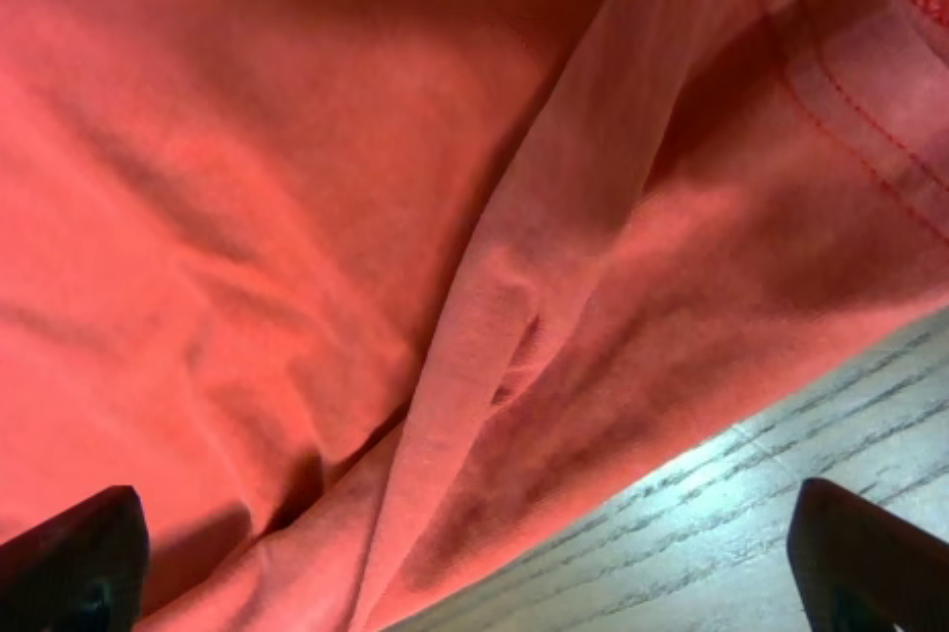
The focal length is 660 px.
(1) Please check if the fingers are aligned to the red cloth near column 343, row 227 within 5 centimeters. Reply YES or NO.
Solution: YES
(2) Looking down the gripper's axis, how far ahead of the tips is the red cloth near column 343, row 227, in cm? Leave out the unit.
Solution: 7.9
